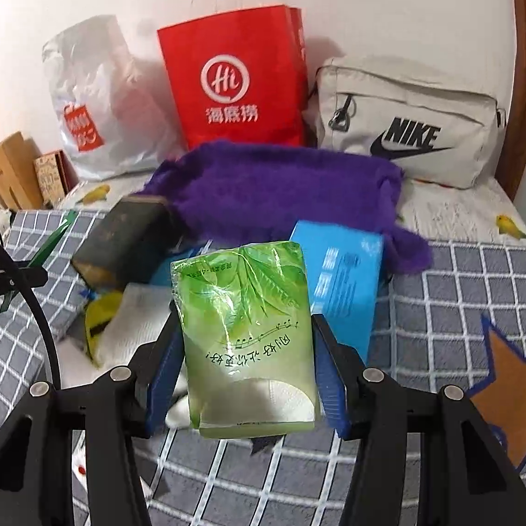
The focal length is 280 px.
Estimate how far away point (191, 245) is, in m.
0.353
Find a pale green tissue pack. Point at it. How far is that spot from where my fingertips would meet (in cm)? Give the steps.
Where the fingertips would meet: at (249, 325), depth ≈ 12.9 cm
Pale green tissue pack: at (242, 301), depth ≈ 10.2 cm
Ahead = object depth - fingertip depth = 10.2 - 12.9 = -2.7 cm
Right of the fingertips ≈ -0.3 cm
Down from the fingertips ≈ -1.7 cm
Total distance = √(ahead² + right² + down²) = √((-2.7)² + (-0.3)² + (-1.7)²) = 3.2 cm
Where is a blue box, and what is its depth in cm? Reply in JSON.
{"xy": [342, 257], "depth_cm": 23.0}
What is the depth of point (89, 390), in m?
0.063
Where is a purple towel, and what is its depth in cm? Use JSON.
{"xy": [234, 194], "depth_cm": 42.1}
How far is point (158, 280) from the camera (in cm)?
32.1
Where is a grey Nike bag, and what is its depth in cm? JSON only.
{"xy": [403, 111], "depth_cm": 35.4}
